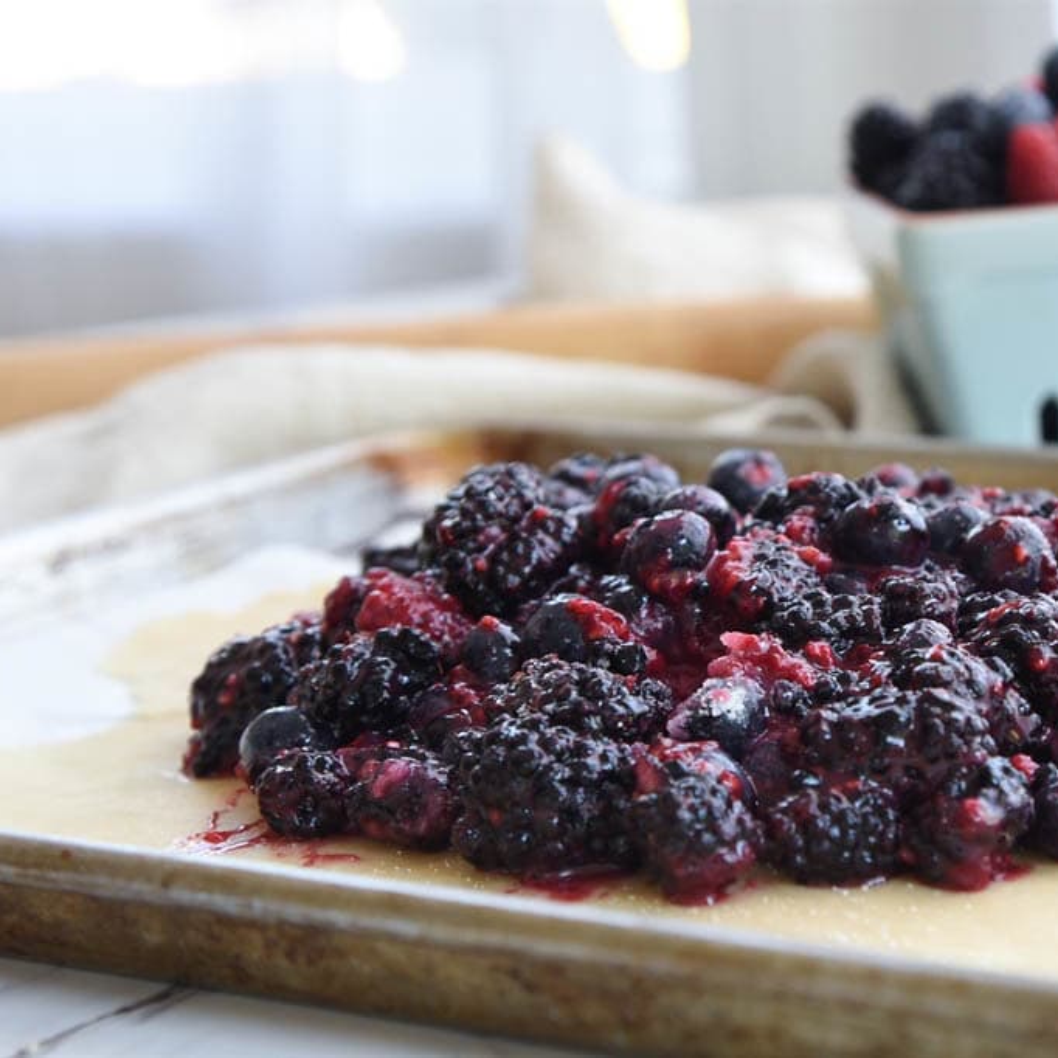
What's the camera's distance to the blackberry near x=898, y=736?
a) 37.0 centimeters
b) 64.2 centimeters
a)
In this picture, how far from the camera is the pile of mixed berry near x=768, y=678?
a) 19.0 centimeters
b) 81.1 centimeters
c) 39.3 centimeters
c)
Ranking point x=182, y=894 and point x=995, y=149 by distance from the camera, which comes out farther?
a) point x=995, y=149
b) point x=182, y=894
a)
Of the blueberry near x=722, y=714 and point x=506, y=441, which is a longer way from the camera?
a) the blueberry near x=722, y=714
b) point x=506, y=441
b)
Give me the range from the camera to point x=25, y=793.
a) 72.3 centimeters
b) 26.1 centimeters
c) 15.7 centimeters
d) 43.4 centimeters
d)
